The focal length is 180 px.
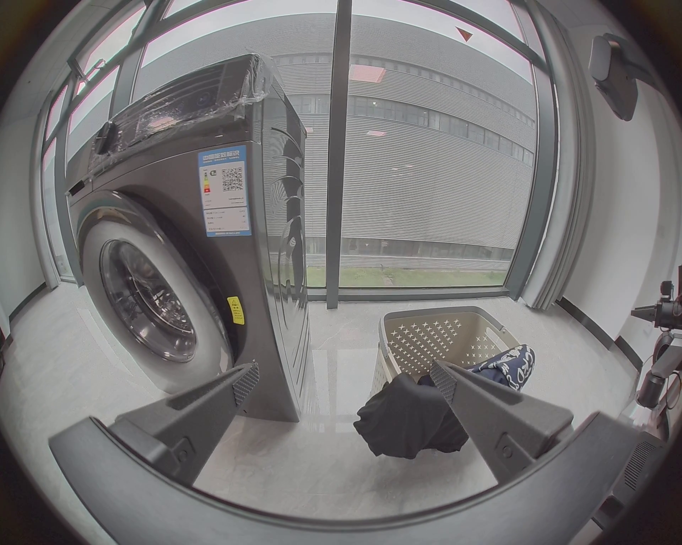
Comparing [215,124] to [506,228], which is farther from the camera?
[506,228]

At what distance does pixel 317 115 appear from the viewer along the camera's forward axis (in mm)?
699

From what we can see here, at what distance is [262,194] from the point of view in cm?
21.8

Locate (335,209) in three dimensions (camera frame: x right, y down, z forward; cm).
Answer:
(-2.6, -28.6, 81.9)

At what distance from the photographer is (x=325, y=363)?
0.722 meters

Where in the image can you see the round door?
(146, 300)

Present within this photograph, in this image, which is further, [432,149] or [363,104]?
[432,149]

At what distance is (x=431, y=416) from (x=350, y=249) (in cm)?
90.7

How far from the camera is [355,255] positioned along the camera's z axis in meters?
1.088

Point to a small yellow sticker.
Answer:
(235, 309)

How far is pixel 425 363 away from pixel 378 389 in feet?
0.817

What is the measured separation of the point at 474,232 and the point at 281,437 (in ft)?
4.824

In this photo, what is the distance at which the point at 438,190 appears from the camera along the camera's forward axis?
930 millimetres

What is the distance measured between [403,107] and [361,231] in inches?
28.43

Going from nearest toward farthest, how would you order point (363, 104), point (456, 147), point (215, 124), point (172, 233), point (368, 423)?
point (215, 124)
point (172, 233)
point (368, 423)
point (363, 104)
point (456, 147)

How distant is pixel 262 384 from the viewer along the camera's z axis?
365mm

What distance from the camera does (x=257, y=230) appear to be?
0.719 feet

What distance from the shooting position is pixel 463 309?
51.6 cm

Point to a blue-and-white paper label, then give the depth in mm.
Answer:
(223,189), 189 mm

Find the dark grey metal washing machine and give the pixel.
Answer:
(285, 235)

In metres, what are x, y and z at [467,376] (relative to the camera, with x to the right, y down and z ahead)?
(0.060, 0.049, 0.069)
